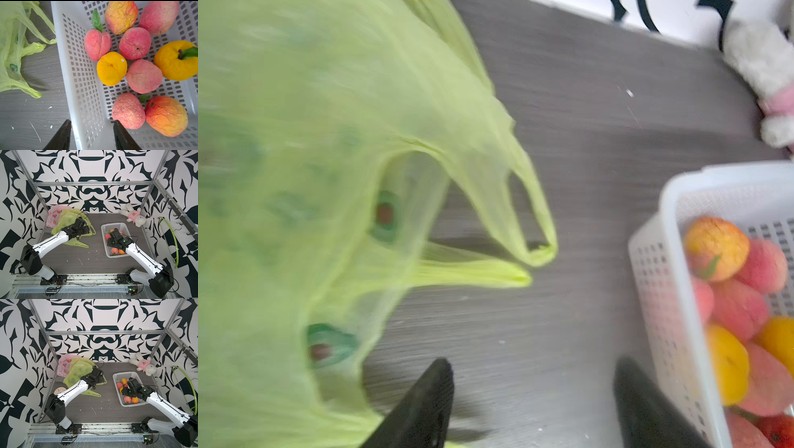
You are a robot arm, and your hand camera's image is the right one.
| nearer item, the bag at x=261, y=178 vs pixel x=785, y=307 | The bag at x=261, y=178. |
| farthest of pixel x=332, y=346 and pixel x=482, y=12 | Pixel x=482, y=12. |
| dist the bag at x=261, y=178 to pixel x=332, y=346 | 12.9 centimetres. |
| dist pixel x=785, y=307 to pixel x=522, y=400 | 34.7 centimetres. |
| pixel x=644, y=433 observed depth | 6.8 centimetres. |
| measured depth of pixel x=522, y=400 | 24.9 centimetres. |
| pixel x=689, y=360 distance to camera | 19.6 centimetres. |
